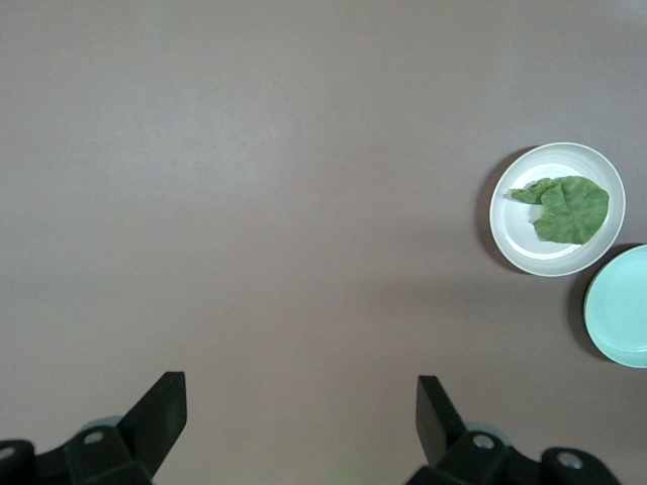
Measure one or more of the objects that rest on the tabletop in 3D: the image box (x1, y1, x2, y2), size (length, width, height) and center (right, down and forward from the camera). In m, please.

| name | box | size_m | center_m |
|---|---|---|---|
| white bowl | [489, 142, 626, 277] | [0.194, 0.193, 0.020] | [0.347, -0.048, 0.584] |

